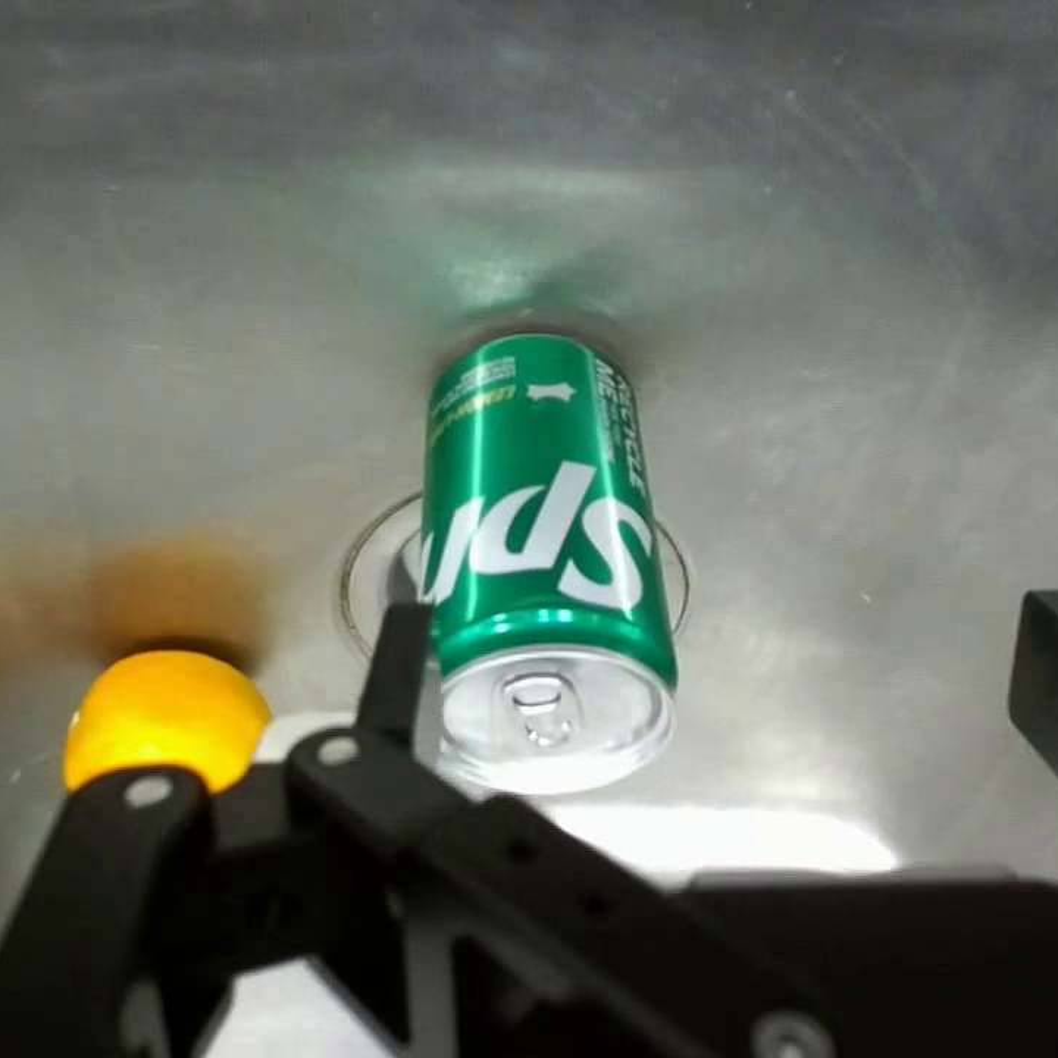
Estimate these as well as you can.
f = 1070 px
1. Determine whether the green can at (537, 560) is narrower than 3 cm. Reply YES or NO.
NO.
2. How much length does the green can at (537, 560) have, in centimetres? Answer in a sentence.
The maximum extent of the green can at (537, 560) is roughly 11.3 cm.
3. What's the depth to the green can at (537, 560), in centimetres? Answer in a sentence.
The depth of the green can at (537, 560) is 22.2 cm.
